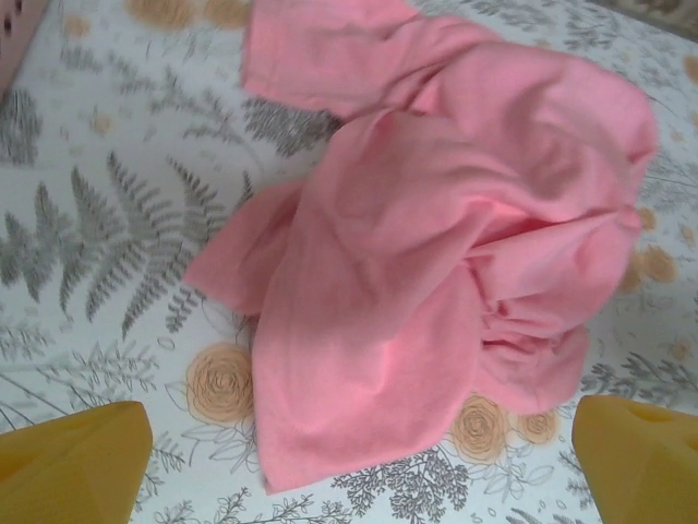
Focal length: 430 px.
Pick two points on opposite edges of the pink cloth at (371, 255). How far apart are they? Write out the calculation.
Actual size: about 21.7 cm
Opposite edges: (231, 220), (597, 312)
Size in the image = sqrt((597 - 231)^2 + (312 - 220)^2) = 377 px
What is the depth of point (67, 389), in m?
0.196
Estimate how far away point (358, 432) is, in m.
0.214
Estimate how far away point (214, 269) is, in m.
0.229
